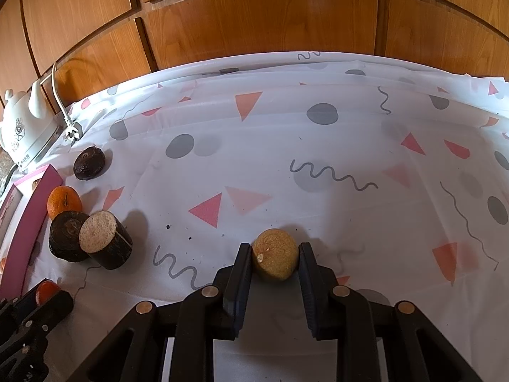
**Suppose a cable pulls the small brown round fruit @ (276, 255) and the dark round fruit @ (88, 165) toward the lens at the same speed. Does the small brown round fruit @ (276, 255) arrive first?**
Yes

**In a left-right flipped copy of this picture, which side would the small brown round fruit @ (276, 255) be on relative to the dark round fruit @ (88, 165), left or right?**
Left

**Numbering them 1 and 2 from the right in this photo, which gets number 1, the dark round fruit @ (88, 165) or the small brown round fruit @ (276, 255)?**
The small brown round fruit

**Would the small brown round fruit @ (276, 255) need a longer hook than the dark round fruit @ (88, 165) to pull it in to the camera?**
No

